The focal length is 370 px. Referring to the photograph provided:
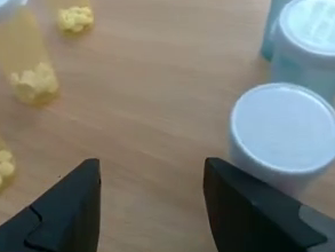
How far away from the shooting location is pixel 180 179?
0.15m

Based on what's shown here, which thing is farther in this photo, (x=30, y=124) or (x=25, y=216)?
(x=30, y=124)

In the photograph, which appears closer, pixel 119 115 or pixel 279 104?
pixel 279 104

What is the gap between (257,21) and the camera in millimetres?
202

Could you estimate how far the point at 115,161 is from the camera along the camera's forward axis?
16.1cm

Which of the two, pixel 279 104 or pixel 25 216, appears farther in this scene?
pixel 279 104

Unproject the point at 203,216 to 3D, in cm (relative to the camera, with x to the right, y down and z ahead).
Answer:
(1.3, 3.5, 14.6)

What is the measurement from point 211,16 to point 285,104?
0.405ft

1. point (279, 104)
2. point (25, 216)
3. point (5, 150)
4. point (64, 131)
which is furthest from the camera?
point (64, 131)

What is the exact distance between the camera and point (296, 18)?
114 mm

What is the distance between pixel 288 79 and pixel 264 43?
0.07 meters

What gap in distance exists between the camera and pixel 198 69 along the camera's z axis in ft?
0.61

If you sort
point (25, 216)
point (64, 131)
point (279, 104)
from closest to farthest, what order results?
1. point (25, 216)
2. point (279, 104)
3. point (64, 131)

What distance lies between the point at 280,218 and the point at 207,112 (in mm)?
105

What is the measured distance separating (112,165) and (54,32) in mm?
95

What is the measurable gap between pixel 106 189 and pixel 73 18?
0.10 m

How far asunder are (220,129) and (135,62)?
58 mm

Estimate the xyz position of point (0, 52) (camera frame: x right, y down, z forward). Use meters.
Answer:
(-0.069, -0.031, 0.145)

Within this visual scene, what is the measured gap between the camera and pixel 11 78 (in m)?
0.16

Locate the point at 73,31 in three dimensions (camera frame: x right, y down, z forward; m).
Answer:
(-0.053, -0.054, 0.203)

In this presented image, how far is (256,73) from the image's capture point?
0.18 meters

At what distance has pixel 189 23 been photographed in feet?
0.67

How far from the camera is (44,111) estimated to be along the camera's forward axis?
17.9cm
